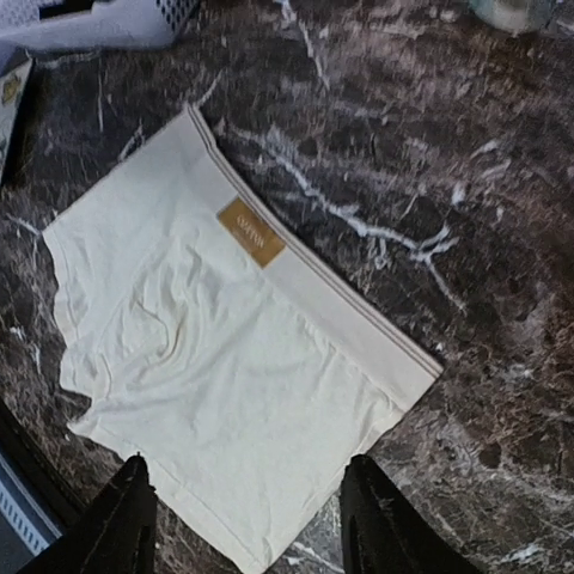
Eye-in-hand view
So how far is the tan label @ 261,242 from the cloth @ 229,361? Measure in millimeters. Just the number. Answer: 88
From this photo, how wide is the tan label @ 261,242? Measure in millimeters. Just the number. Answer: 22
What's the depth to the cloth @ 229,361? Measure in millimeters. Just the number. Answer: 287
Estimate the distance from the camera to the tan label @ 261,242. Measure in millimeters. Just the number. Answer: 291
